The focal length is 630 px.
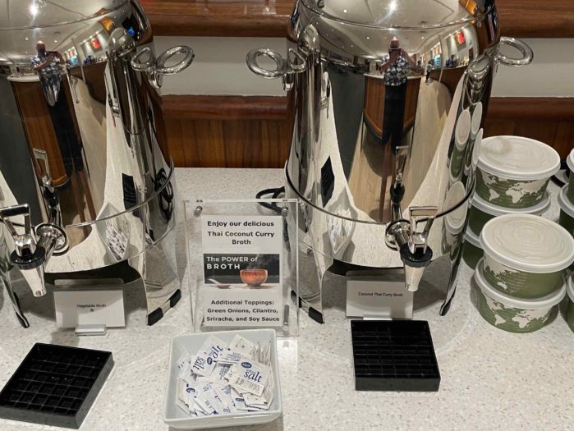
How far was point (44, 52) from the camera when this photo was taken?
0.62 metres

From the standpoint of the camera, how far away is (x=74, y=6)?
2.09 ft

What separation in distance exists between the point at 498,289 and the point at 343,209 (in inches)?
9.4

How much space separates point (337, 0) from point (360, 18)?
1.6 inches

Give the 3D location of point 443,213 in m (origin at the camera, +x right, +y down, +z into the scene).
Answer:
(0.19, 0.00, 0.76)

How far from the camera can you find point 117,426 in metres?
0.72

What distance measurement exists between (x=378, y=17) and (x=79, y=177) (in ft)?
1.21

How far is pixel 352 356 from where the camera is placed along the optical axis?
2.61ft

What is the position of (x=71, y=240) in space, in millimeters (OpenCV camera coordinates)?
(-255, 30, 741)

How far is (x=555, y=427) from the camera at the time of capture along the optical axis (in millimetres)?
712

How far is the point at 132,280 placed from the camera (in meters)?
0.95

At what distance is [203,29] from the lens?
38.8 inches

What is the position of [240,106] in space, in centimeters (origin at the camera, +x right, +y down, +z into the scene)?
(-8, -19, 107)

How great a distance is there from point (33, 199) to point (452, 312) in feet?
1.85

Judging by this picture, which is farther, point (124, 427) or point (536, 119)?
point (536, 119)

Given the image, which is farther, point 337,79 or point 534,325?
point 534,325

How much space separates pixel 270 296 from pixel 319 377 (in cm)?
12

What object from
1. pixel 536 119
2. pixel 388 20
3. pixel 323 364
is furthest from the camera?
pixel 536 119

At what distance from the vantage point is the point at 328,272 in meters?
0.94

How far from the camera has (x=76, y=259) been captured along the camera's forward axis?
0.76 m

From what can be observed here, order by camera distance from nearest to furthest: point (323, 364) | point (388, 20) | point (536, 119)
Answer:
point (388, 20), point (323, 364), point (536, 119)

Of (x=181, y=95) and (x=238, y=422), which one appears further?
(x=181, y=95)

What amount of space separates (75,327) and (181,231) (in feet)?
0.78
